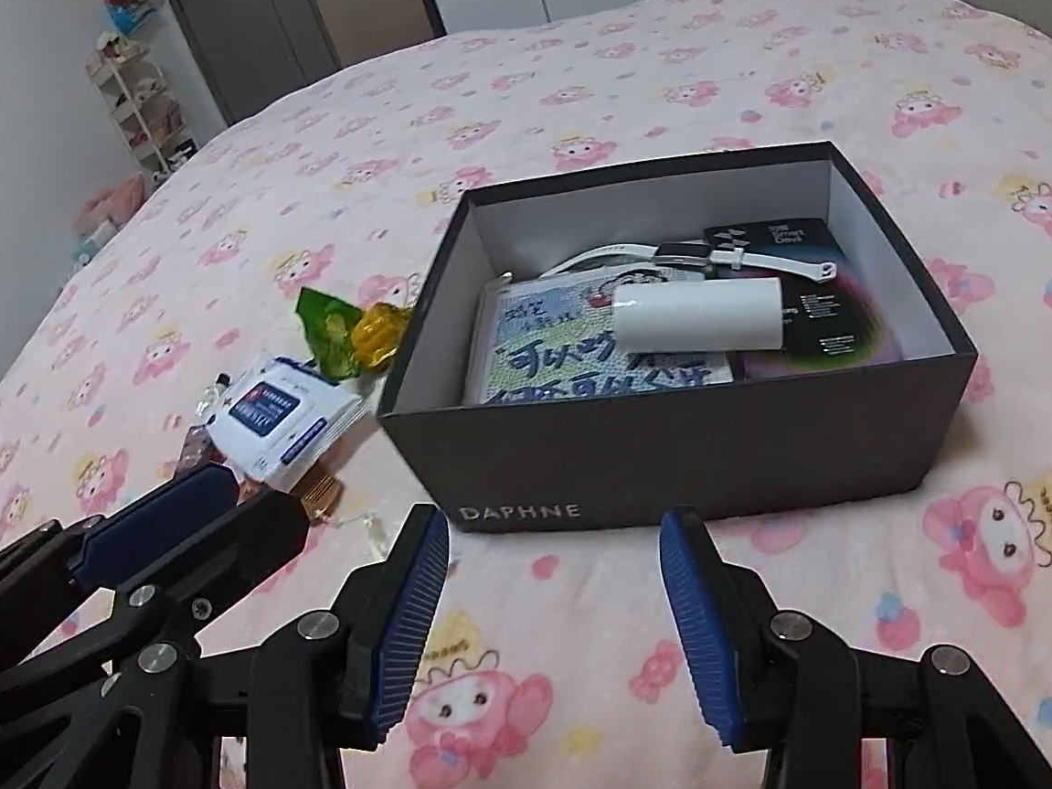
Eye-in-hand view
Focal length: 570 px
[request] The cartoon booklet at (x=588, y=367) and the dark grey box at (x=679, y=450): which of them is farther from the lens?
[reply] The cartoon booklet, it's more distant.
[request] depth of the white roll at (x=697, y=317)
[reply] It's 33.2 centimeters away.
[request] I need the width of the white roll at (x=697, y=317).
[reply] That'd be about 4.5 centimeters.
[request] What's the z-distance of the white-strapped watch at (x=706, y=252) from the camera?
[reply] The white-strapped watch at (x=706, y=252) sits about 39.8 centimeters away.
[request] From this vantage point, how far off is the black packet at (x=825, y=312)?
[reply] Close to 34.1 centimeters.
